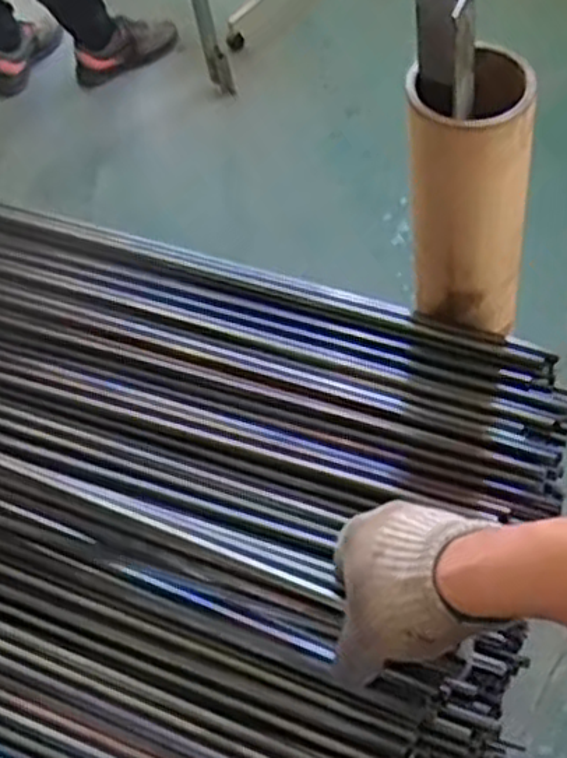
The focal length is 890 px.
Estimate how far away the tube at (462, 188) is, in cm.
68.9
